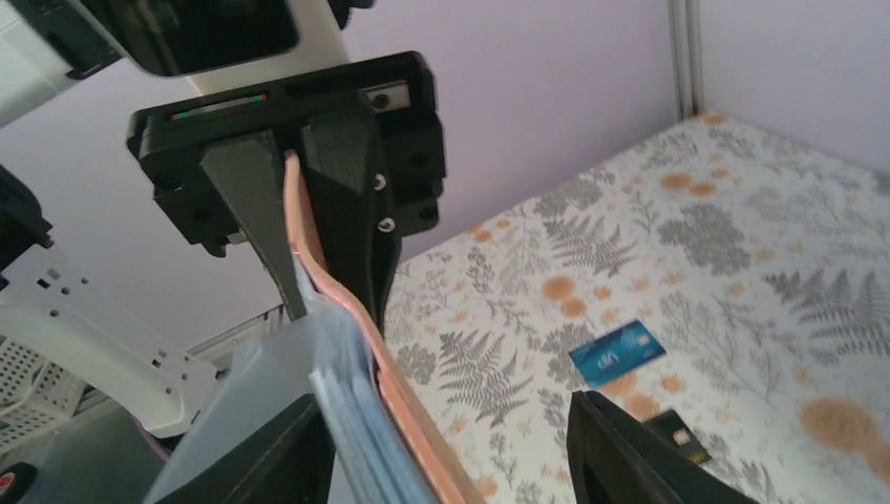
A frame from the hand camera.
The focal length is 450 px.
- camera to the black card located at (669,425) distance pls
Give it in m. Reply in plain English.
- Roughly 0.399 m.
- how wide would u say the blue card located at (607,357) is
Give it in m. Reply in plain English.
- Somewhere near 0.045 m.
- Please tell me how long the blue card located at (607,357) is. Give it in m. Reply in plain English.
- My estimate is 0.084 m.
